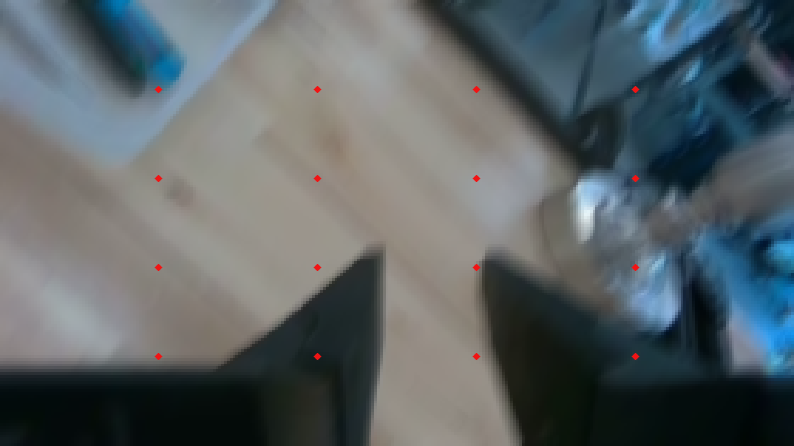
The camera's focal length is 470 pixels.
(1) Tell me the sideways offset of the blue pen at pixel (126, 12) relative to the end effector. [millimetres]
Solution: left 128
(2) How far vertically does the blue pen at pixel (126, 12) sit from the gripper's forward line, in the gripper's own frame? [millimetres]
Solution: up 58
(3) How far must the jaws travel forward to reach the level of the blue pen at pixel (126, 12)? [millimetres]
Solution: 124
